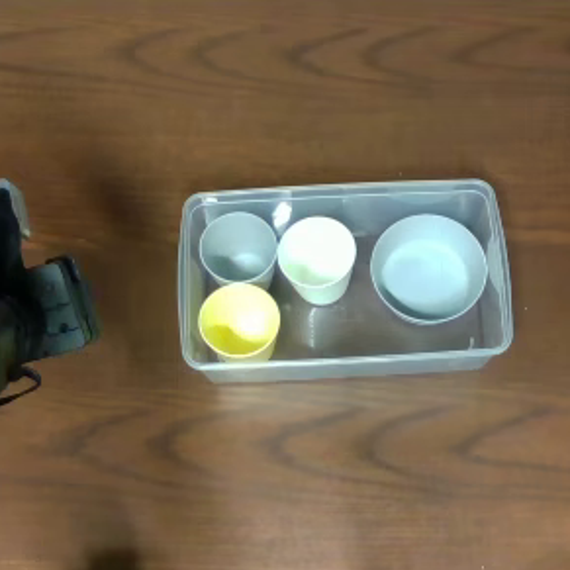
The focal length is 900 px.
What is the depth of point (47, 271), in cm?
62.9
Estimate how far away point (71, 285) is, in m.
0.637
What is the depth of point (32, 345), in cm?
61.4
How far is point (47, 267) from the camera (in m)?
0.628
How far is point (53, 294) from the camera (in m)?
0.632
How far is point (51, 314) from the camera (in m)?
0.635
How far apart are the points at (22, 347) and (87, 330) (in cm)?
6.2
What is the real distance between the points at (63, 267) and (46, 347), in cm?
6.0
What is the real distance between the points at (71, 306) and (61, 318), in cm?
1.1
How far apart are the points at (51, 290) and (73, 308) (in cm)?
1.9
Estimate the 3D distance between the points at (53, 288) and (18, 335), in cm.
5.8
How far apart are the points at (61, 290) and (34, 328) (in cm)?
3.5
